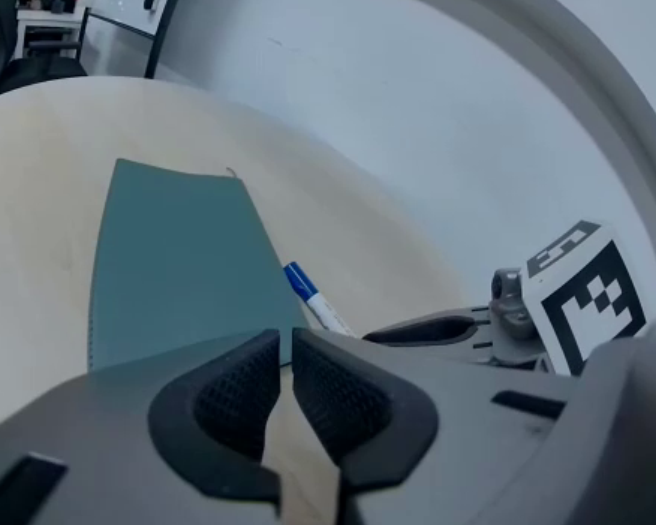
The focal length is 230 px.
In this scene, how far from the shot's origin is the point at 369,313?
262mm

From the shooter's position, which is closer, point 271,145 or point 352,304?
point 352,304

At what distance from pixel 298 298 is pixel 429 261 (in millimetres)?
373

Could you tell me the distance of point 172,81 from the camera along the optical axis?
826 mm

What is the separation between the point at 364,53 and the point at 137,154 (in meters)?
0.788

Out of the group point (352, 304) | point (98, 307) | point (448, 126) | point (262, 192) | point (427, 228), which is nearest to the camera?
point (98, 307)

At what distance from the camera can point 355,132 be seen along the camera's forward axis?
0.723m

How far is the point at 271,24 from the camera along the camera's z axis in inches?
22.95

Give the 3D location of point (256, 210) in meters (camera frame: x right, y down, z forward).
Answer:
(-0.089, -0.065, 0.267)

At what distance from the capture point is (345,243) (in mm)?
336

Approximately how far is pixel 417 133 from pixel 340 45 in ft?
1.371

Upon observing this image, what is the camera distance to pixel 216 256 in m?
0.187

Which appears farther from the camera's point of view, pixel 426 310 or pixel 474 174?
pixel 474 174

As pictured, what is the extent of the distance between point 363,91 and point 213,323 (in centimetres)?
82.6

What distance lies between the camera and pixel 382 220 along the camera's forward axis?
49.3 cm

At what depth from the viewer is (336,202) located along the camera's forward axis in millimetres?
418

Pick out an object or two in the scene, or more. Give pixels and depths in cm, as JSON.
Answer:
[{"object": "notebook", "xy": [174, 266], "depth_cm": 15.5}]

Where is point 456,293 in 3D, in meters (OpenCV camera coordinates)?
(0.265, 0.070, 0.459)
